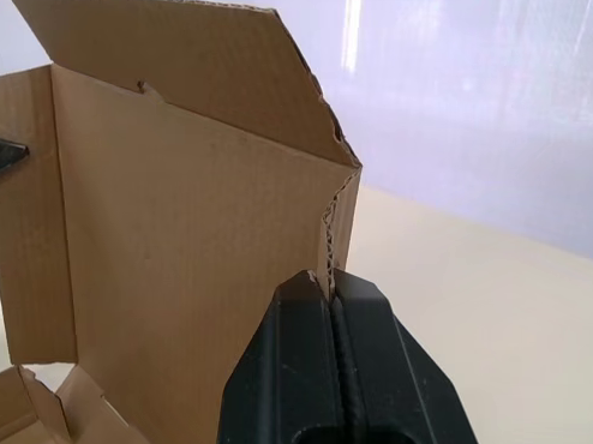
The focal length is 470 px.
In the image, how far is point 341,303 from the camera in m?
0.078

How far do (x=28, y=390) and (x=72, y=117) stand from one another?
17.3 centimetres

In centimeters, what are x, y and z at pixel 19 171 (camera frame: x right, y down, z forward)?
(-13.7, -2.5, 22.7)

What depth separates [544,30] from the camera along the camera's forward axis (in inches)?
25.85

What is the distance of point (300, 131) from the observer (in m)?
0.117

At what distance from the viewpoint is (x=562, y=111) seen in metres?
0.673

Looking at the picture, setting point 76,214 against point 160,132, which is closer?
point 160,132

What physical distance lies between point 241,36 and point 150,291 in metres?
0.132

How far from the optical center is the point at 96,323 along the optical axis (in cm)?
24.7

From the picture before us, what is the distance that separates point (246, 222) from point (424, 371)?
0.090 m

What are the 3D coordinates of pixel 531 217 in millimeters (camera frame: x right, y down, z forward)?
(370, -6, 745)

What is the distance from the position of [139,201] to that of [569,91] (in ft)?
2.190

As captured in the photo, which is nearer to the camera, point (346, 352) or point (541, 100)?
point (346, 352)

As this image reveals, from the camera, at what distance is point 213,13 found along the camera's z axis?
0.102 m

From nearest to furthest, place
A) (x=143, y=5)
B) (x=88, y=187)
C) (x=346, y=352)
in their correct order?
(x=346, y=352) < (x=143, y=5) < (x=88, y=187)

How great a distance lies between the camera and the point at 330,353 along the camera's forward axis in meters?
0.066

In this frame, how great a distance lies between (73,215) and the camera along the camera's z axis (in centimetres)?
23.7

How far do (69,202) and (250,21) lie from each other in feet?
0.594

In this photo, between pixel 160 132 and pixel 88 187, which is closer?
pixel 160 132

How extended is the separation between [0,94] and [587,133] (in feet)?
2.311

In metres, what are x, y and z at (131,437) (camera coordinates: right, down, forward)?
(-0.092, 0.120, 0.251)

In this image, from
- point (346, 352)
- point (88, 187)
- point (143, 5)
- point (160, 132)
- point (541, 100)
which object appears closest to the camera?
point (346, 352)

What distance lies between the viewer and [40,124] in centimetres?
22.4
